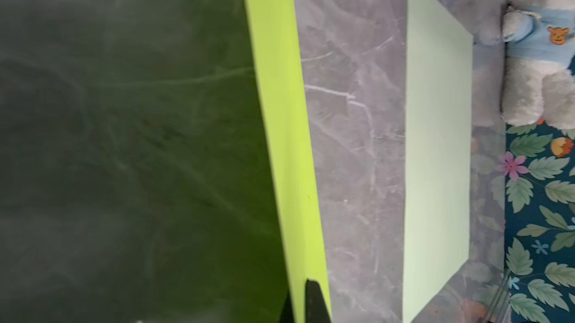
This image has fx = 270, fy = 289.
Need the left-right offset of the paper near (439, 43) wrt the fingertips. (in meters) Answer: right: 0.147
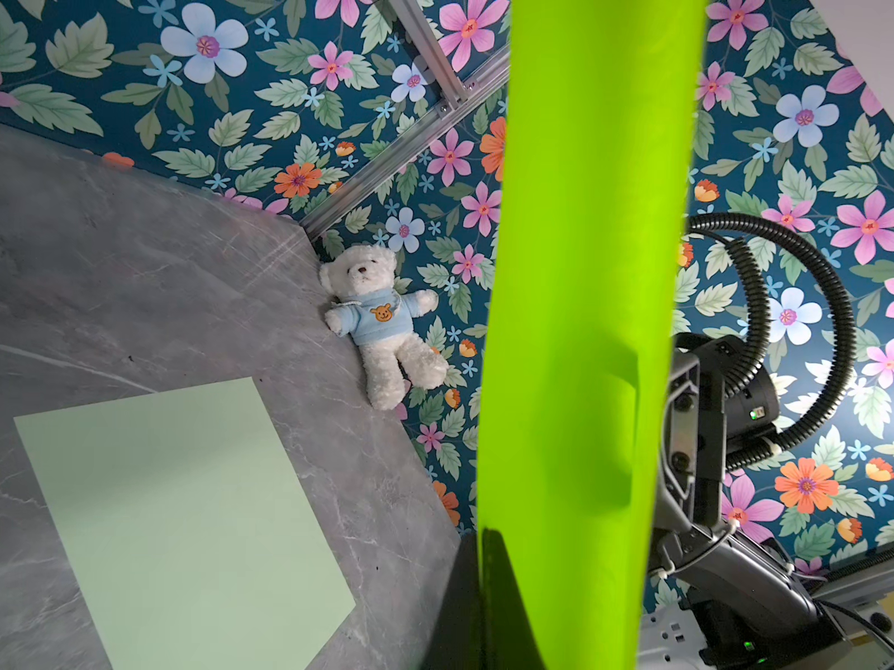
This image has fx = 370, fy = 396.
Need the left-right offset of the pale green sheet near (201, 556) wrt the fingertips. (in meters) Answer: left: 0.268
